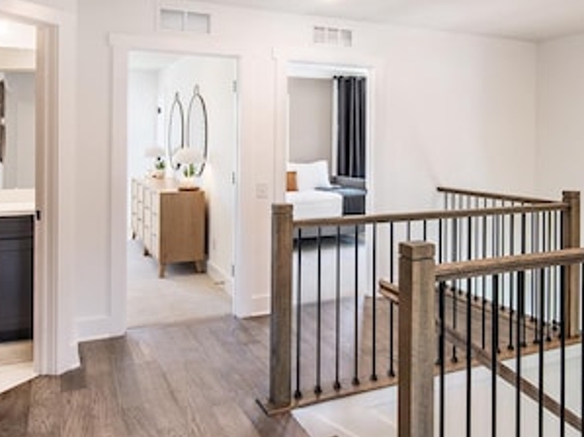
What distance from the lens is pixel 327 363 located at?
3.76 metres

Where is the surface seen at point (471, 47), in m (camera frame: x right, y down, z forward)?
(1.70, -1.60, 5.47)

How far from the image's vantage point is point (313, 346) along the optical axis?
4.07m

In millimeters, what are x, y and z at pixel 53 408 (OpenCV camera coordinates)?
(-1201, 986, 3279)

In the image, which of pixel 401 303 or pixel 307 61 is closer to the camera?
pixel 401 303

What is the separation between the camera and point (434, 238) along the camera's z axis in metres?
5.32

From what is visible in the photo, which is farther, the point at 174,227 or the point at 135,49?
the point at 174,227

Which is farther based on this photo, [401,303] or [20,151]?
[20,151]

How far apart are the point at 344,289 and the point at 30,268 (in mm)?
2576

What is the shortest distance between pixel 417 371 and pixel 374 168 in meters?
3.46

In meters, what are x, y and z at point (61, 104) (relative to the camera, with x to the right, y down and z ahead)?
(-1.32, -0.67, 3.76)

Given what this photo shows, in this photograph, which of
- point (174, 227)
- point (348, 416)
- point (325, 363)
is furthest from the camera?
point (174, 227)

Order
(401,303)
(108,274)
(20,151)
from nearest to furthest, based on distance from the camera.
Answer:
(401,303)
(108,274)
(20,151)

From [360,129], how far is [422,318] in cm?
819

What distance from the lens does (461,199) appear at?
5.34m

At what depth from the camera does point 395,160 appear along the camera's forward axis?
522 cm

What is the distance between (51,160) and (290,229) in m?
1.59

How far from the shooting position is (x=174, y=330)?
460cm

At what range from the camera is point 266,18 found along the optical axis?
15.7 feet

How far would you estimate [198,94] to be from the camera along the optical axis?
7339mm

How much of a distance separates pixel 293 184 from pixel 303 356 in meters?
5.62

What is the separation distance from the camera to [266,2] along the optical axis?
4557mm

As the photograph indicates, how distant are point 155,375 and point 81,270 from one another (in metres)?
1.11
